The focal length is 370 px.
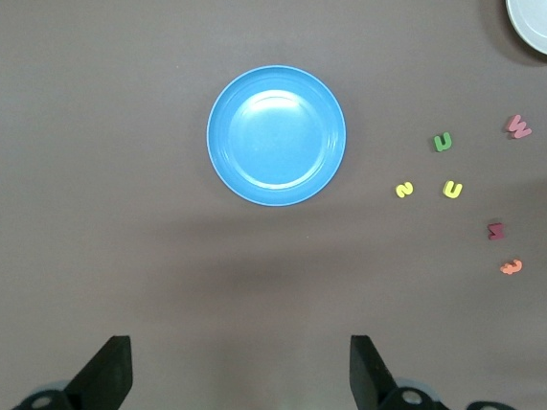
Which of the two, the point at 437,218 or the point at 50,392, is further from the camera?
the point at 437,218

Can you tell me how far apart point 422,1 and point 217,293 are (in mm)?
527

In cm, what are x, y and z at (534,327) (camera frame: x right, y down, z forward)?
(43.6, 20.4, 62.6)

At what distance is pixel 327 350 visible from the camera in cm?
62.5

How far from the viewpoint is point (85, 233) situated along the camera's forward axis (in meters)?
0.57

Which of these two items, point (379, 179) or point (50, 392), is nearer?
point (50, 392)

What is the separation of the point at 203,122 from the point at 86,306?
1.169 feet

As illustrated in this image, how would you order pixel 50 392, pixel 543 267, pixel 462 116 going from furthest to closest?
pixel 543 267, pixel 462 116, pixel 50 392

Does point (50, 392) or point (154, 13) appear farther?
point (154, 13)

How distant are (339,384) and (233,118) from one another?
0.48m

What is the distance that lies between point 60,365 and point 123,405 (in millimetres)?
128

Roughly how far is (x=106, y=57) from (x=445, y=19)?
1.584 ft

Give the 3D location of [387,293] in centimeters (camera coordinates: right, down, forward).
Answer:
(18.5, 14.4, 60.7)

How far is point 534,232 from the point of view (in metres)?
0.59

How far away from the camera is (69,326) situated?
0.60 meters

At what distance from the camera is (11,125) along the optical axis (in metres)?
0.54

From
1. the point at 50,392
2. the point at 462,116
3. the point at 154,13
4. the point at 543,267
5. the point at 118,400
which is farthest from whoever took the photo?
the point at 543,267

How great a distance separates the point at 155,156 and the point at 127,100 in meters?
0.09

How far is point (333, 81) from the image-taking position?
536 millimetres

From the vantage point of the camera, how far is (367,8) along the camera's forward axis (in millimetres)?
516

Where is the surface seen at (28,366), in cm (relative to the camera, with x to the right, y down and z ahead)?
(-41.8, 27.5, 61.9)

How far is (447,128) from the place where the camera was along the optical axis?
55.4cm

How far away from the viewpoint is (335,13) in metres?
0.52
